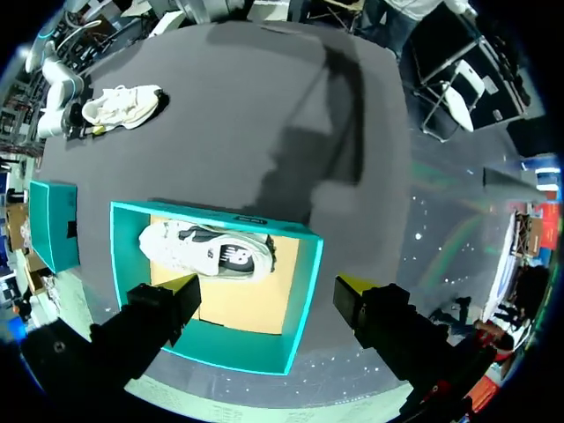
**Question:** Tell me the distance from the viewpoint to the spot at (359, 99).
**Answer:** 15.1 inches.

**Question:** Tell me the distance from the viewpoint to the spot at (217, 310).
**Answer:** 15.3 inches.

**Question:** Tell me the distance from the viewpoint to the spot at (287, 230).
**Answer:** 10.5 inches.

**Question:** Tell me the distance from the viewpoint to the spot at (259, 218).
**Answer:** 13.8 inches.

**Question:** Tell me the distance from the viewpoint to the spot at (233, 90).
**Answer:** 14.7 inches.

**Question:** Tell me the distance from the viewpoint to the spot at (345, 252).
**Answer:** 15.8 inches.

